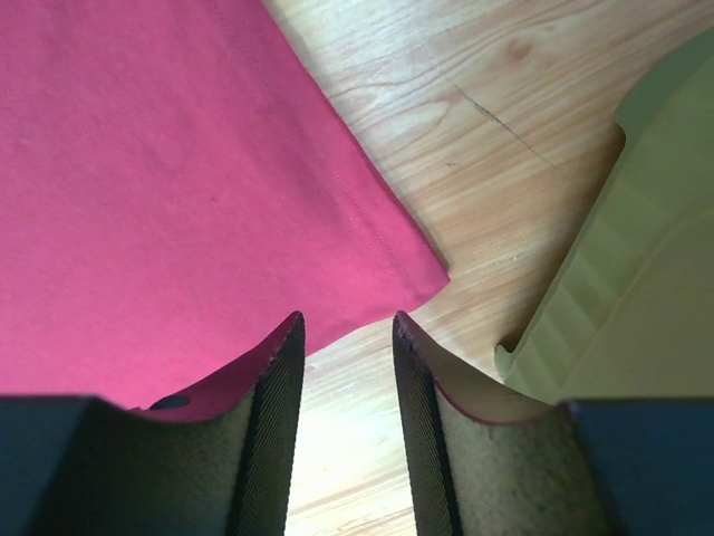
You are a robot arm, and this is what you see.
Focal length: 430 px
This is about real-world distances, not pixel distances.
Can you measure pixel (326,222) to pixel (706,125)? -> Approximately 137 millimetres
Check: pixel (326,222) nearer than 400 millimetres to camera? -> Yes
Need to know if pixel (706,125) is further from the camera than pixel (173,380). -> No
